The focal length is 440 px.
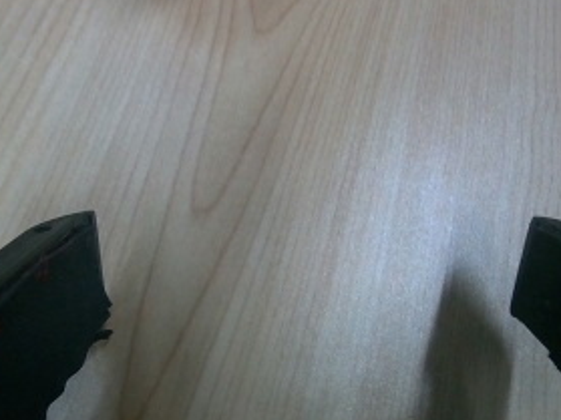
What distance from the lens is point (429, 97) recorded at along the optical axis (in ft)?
0.410

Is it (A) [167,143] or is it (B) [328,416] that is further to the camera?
(A) [167,143]

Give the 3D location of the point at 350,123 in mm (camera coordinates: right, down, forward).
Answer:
(19, -24, 120)

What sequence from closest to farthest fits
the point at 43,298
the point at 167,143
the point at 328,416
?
the point at 43,298, the point at 328,416, the point at 167,143

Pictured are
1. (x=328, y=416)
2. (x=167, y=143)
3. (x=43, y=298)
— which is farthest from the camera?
(x=167, y=143)

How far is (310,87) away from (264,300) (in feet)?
0.200

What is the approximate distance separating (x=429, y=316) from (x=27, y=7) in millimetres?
142

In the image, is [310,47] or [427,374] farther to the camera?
[310,47]

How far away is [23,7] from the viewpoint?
12.8 centimetres

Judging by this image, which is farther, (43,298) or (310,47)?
(310,47)

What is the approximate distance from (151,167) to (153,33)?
0.144ft

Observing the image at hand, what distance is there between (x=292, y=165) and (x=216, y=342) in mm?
48

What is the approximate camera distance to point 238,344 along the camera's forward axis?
9.8cm

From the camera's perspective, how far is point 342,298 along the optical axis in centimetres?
10.3

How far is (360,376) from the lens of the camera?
9.7 cm

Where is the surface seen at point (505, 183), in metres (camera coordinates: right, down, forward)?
(0.060, -0.007, 0.117)

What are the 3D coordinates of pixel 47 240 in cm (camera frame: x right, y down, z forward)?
(-3.8, 0.5, 6.9)

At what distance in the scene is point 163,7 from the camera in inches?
5.16

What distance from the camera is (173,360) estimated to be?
3.77 inches

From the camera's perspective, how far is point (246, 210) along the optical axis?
0.109 m

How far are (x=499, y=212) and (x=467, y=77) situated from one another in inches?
1.64

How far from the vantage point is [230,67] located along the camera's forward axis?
0.125 m
